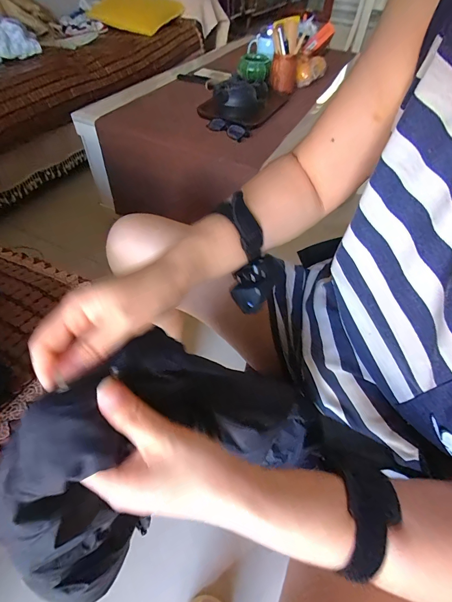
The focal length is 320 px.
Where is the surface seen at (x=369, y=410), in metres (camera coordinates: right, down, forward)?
(0.152, 0.115, 0.335)

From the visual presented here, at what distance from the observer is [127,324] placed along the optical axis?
225 millimetres

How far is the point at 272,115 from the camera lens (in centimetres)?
92.7

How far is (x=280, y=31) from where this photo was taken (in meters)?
0.969

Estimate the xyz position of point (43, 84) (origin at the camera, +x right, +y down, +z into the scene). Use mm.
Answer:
(-637, -755, 1103)

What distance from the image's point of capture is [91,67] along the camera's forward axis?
1.261 metres

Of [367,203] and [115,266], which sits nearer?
[367,203]

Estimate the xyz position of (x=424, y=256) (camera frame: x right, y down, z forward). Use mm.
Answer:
(150, -34, 240)

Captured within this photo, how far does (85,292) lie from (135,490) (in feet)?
0.443

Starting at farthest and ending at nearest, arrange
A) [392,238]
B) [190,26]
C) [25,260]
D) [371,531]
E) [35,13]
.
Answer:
[190,26]
[35,13]
[25,260]
[392,238]
[371,531]

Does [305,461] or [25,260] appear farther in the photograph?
[25,260]

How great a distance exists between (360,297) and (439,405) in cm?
11.2

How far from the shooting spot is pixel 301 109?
1.000m

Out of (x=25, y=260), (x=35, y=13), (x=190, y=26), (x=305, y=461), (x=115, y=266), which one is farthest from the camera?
(x=190, y=26)

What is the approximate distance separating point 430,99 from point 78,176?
4.873 feet

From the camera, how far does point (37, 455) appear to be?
179 mm

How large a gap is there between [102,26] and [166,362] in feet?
6.579

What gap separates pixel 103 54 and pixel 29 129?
54.3 cm

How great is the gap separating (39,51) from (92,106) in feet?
1.689

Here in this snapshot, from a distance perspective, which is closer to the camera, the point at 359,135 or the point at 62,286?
the point at 359,135

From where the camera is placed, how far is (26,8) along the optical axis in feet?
4.682

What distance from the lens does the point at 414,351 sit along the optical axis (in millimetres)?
259

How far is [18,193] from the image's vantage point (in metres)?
1.199
